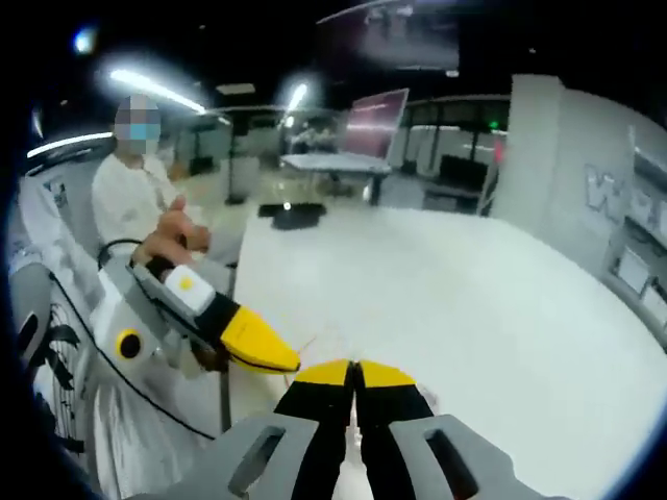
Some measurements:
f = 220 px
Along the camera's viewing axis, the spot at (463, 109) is 2.85 metres out.
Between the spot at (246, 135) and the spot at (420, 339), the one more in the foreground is the spot at (420, 339).
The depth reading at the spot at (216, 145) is 2.97 metres.
